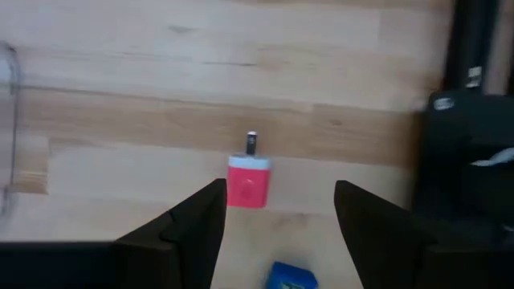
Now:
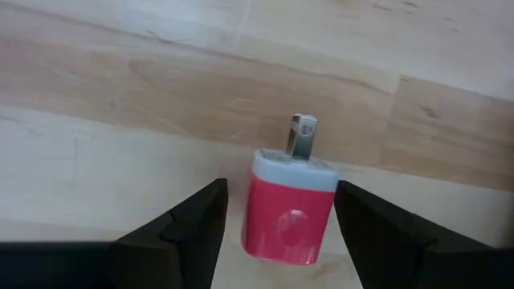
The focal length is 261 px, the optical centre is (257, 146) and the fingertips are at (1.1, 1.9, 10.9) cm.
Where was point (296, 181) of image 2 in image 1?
[247, 166]
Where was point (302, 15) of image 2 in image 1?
[251, 78]
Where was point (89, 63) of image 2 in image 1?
[146, 117]
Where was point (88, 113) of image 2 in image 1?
[149, 142]
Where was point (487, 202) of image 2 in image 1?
[381, 174]
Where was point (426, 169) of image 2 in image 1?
[339, 156]
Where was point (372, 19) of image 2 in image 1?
[291, 74]
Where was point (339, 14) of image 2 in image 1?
[271, 74]
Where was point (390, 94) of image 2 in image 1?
[309, 115]
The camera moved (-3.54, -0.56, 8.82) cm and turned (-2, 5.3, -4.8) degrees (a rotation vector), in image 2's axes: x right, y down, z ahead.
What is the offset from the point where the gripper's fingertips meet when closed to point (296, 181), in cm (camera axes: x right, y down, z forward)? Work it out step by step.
Same point in image 1: (247, 166)
Lens distortion: small
With the camera's turn undone = (247, 166) rotated by (2, -5.3, 4.8) degrees = (221, 155)
Shift in x = 221 - 296 = -75 px
Pixels from centre = 221 - 257 = -36 px
Depth = (focal length × move right - pixels from centre × move ahead) / shift = (261 × (-3.54) - (-36) × 8.82) / (-75) = (-923.94 - (-317.52)) / (-75) = -606.42 / (-75) = 8.1 cm
Right of the camera = (x - centre x) × depth / focal length = (296 - 257) × 8.1 / 261 = 1.2 cm
Down from the camera = (y - centre y) × depth / focal length = (181 - 146) × 8.1 / 261 = 1.1 cm
From the fingertips = (right, down, depth) - fingertips = (1.2, 1.1, 8.1) - (1.1, 1.9, 10.9) = (0.1, -0.8, -2.8) cm
Between the fingers? maybe
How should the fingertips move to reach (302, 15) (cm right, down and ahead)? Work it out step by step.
Same point in image 1: (251, 78)
Lens distortion: small
With the camera's turn undone = (251, 78) rotated by (2, -5.3, 4.8) degrees = (233, 66)
Shift in x = 233 - 302 = -69 px
Pixels from centre = 233 - 257 = -24 px
Depth = (focal length × move right - pixels from centre × move ahead) / shift = (261 × (-3.54) - (-24) × 8.82) / (-69) = (-923.94 - (-211.68)) / (-69) = -712.26 / (-69) = 10.3 cm
Right of the camera = (x - centre x) × depth / focal length = (302 - 257) × 10.3 / 261 = 1.8 cm
Down from the camera = (y - centre y) × depth / focal length = (15 - 146) × 10.3 / 261 = -5.2 cm
From the fingertips = (right, down, depth) - fingertips = (1.8, -5.2, 10.3) - (1.1, 1.9, 10.9) = (0.7, -7.1, -0.6) cm
Between the fingers? no
